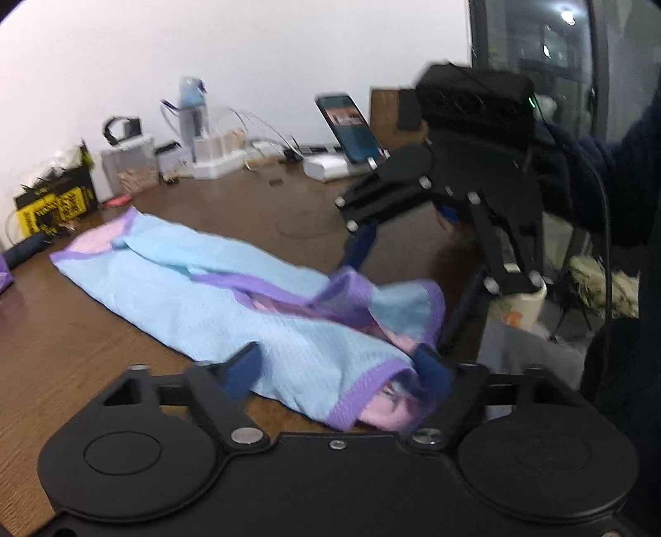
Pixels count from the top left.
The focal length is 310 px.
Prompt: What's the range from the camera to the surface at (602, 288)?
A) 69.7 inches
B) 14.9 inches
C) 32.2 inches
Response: C

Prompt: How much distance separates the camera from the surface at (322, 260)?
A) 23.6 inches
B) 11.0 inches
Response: B

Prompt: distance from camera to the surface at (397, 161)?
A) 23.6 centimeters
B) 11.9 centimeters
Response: A

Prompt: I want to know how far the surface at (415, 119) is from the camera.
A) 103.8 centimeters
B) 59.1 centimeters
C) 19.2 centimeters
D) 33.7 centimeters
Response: A

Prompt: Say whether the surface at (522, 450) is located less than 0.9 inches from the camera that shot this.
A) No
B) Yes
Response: A

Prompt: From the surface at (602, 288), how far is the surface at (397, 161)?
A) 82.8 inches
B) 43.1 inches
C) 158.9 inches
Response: B

